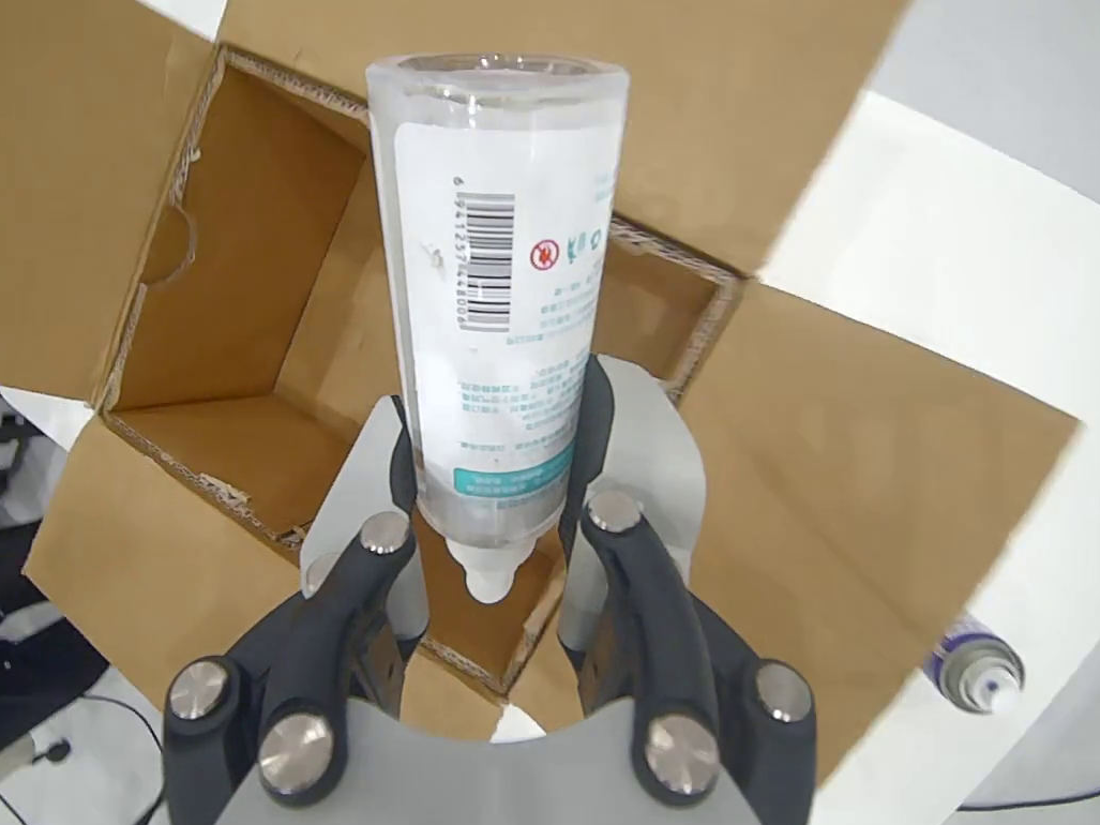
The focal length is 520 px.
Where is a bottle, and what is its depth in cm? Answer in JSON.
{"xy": [974, 670], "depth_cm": 28.4}
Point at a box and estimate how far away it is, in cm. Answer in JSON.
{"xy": [117, 210], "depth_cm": 27.1}
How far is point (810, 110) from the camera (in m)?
0.20
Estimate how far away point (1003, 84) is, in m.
0.80
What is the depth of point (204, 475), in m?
0.30
